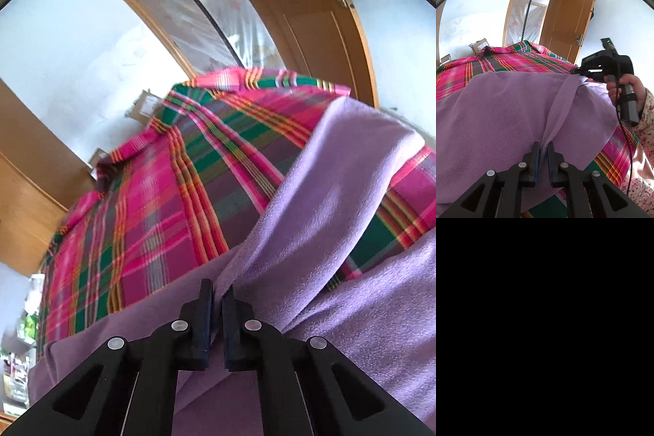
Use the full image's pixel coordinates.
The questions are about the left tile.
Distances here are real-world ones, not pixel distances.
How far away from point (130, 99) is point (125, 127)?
0.195 metres

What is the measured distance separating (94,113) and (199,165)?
4.276 feet

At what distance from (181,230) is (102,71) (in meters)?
1.368

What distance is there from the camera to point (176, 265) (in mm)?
190

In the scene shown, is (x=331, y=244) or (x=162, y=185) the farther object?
(x=162, y=185)

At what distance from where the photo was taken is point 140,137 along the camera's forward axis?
0.425 meters

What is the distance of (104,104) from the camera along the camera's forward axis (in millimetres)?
1067

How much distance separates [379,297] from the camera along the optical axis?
85 millimetres

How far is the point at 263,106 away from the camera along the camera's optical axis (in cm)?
28.9

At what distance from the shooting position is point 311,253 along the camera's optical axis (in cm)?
11.8

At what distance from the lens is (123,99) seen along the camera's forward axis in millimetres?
1093

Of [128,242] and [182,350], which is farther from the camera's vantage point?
[128,242]

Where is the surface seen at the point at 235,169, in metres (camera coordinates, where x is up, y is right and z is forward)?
(0.054, 0.020, 0.227)

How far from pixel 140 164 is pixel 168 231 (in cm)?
24.5

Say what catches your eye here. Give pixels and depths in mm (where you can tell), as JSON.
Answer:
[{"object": "bedspread", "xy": [166, 208], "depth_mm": 252}, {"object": "purple garment", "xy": [404, 285]}]

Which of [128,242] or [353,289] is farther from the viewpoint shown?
[128,242]

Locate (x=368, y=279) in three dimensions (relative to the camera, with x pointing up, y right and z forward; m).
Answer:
(-0.034, 0.085, 0.091)

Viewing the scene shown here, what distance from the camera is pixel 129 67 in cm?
95.9
